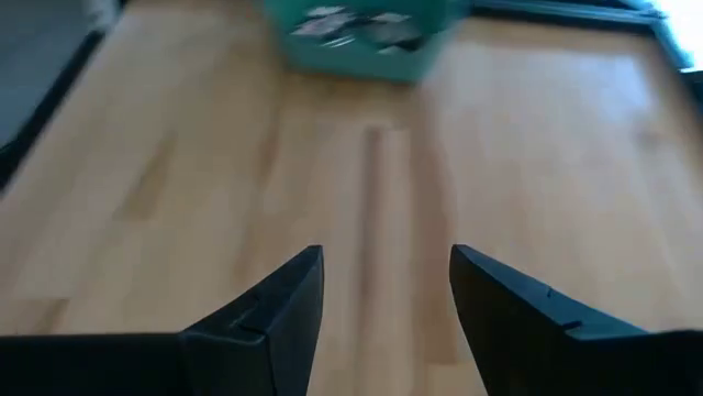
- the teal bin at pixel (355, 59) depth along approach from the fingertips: 0.314 m
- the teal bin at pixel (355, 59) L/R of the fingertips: Left
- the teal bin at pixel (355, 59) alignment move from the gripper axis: 0.014 m to the left, then 0.060 m up
